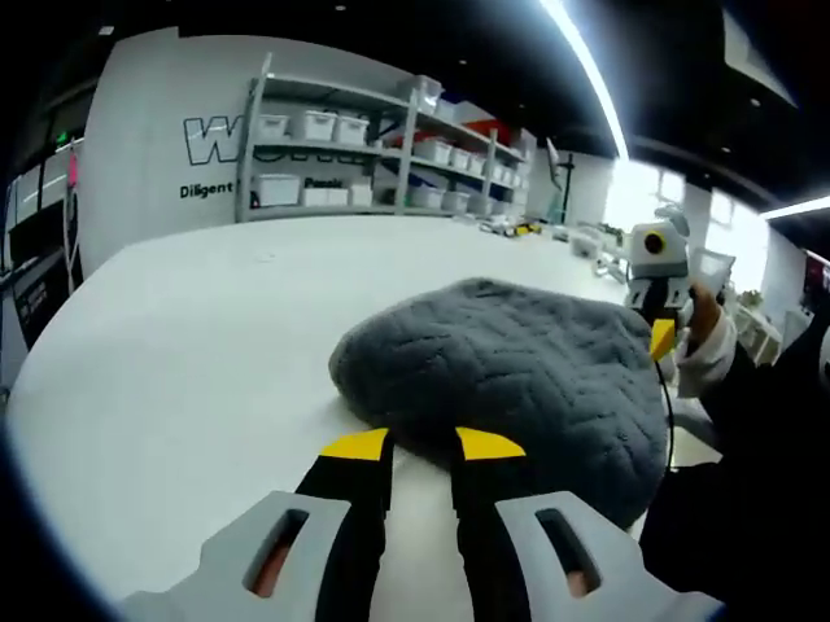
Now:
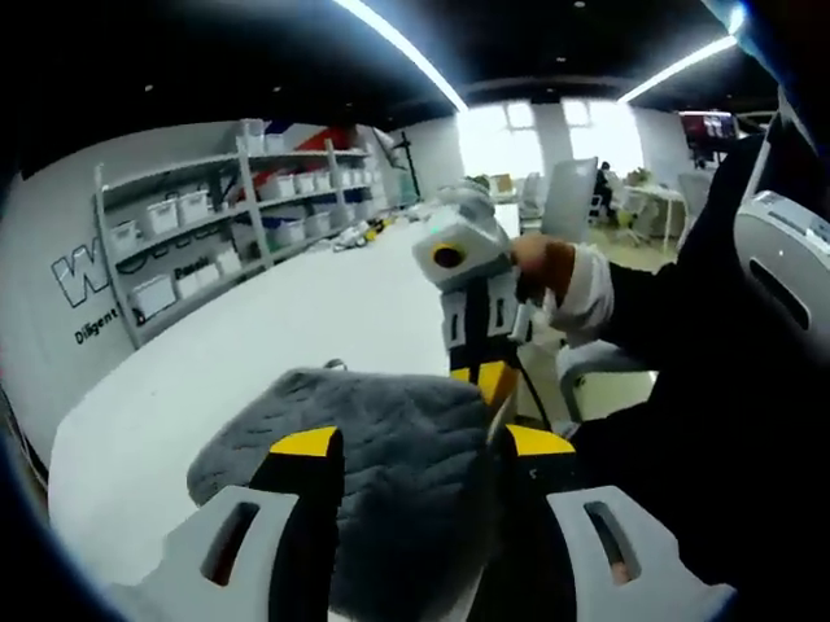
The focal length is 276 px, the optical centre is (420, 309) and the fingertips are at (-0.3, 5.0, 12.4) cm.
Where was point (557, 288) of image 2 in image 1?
[697, 332]
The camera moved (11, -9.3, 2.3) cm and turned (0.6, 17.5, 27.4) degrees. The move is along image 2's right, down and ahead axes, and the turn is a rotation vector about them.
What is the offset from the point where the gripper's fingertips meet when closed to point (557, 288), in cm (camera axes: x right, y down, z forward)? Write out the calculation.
In image 1: (697, 332)
Lens distortion: too large to triangulate
Depth by eye ≈ 28.7 cm
Right of the camera ≈ 15.7 cm
Down from the camera ≈ -2.4 cm
Offset = (right, down, depth) − fingertips = (15.7, -2.4, 28.7) − (-0.3, 5.0, 12.4) = (16.0, -7.4, 16.3) cm
Between the fingers? no
